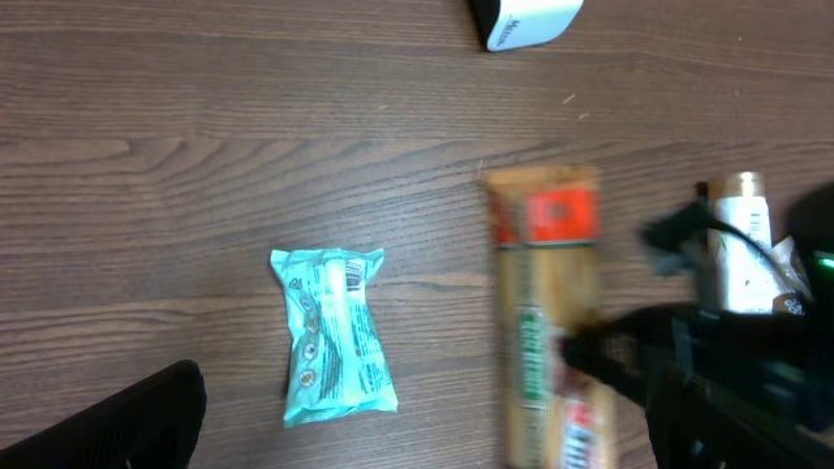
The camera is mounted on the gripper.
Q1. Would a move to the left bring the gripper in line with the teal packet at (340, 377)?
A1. Yes

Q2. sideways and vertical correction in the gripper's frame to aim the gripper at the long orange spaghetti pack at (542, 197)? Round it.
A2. Right by 11 centimeters, then down by 6 centimeters

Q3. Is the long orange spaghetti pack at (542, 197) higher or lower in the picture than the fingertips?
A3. Higher

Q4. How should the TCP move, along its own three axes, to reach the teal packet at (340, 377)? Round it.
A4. Left by 6 centimeters, then down by 15 centimeters, then forward by 16 centimeters

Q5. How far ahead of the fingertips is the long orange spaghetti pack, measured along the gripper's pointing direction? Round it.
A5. 27 centimeters

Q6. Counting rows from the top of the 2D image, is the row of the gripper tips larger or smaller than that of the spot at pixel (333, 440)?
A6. Smaller

